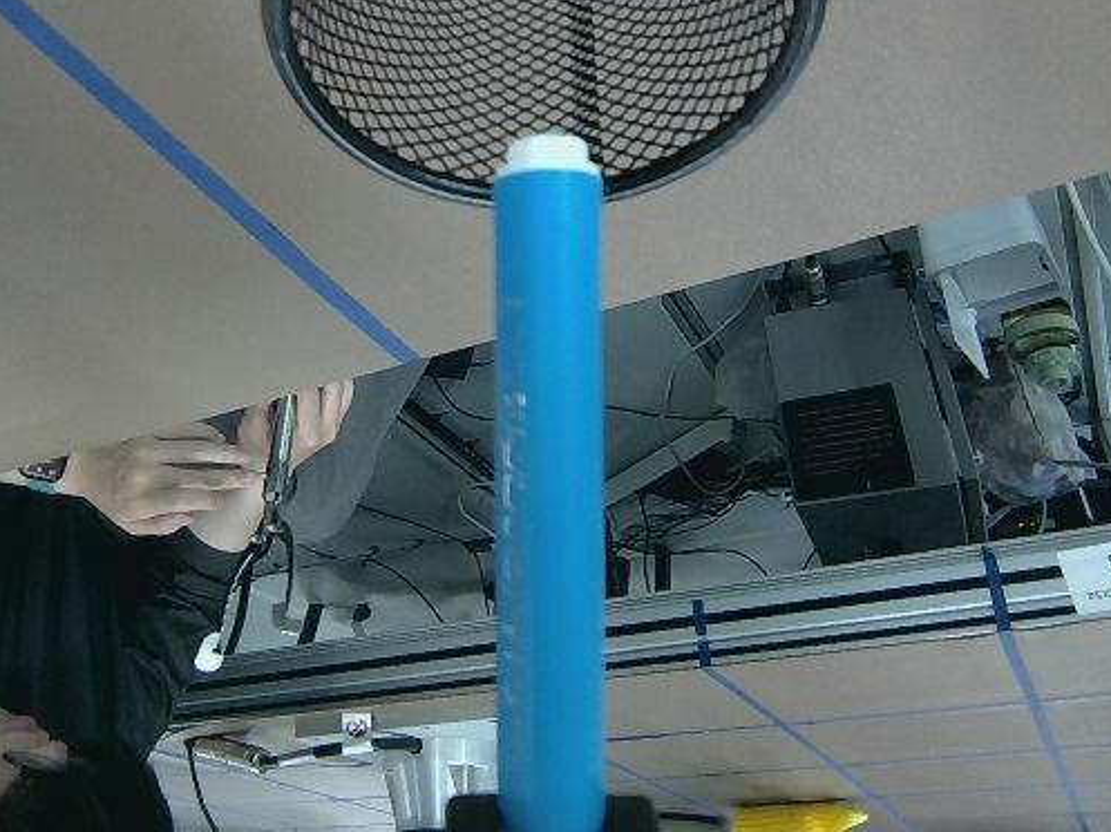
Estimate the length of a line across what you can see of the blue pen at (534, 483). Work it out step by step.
Real size ≈ 1.4 cm
Opposite edges: (495, 483), (602, 483)
Size in the image = 602 − 495 = 107 px
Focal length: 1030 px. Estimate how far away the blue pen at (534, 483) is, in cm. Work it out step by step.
Distance from the camera = focal length × real size ÷ size in the image = 1030 × 1.4 ÷ 107 = 13.5 cm
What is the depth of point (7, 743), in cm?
86.4
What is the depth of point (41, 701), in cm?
95.8
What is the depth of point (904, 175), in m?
0.34
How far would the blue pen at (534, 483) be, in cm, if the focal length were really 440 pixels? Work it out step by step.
Distance from the camera = focal length × real size ÷ size in the image = 440 × 1.4 ÷ 107 = 5.8 cm
